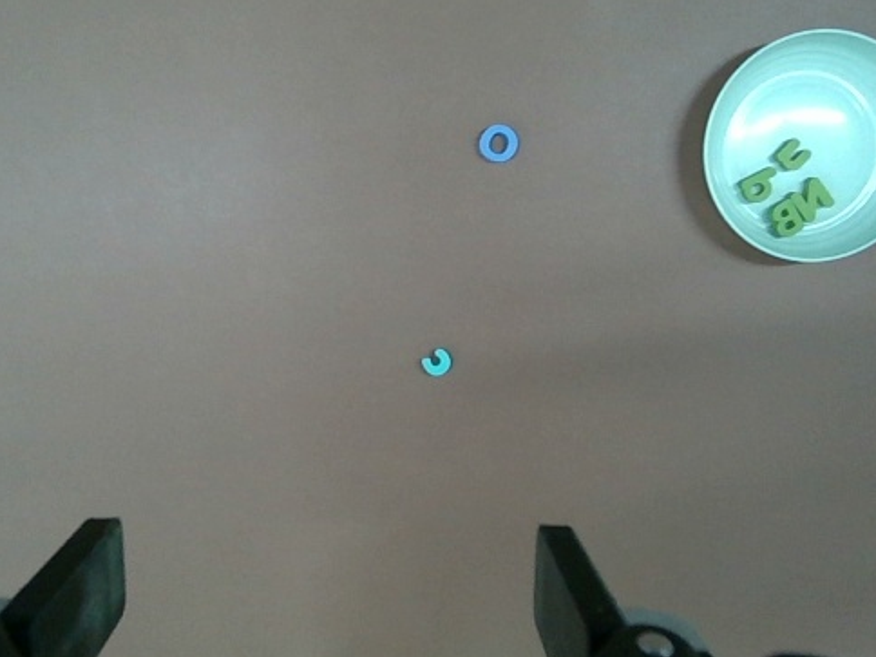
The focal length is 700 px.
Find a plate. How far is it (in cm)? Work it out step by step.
Position in the image: (817, 142)
Endpoints: (818, 29), (818, 261)
Apparent span = 261 - 29 = 232 px
True span ≈ 19.7 cm
Distance from the camera = focal length × true span / apparent span = 700 × 19.7 / 232 = 59.4 cm
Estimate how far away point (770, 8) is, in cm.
61.2
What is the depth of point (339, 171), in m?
0.631
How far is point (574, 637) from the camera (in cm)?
12.0
